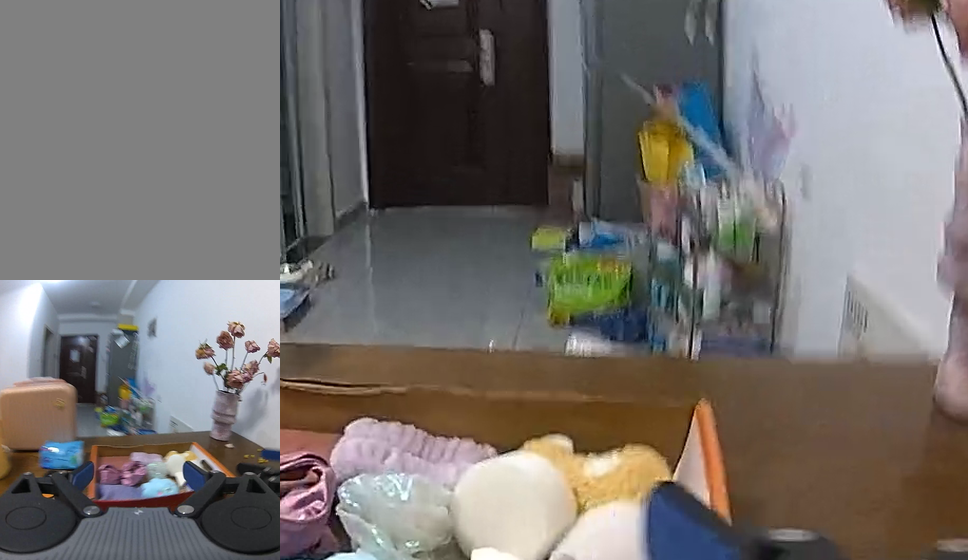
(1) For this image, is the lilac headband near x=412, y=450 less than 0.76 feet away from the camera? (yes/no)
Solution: no
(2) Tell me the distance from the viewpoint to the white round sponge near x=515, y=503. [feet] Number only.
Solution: 1.2
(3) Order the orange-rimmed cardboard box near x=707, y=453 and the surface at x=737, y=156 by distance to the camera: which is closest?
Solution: orange-rimmed cardboard box near x=707, y=453
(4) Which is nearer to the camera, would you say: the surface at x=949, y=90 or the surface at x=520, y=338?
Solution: surface at x=949, y=90
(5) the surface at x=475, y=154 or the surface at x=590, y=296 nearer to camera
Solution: surface at x=590, y=296
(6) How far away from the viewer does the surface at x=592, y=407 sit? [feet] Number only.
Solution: 1.5
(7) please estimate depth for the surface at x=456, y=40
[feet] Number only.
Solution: 15.0
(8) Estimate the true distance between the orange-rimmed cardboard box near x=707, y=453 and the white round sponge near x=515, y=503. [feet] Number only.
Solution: 0.3
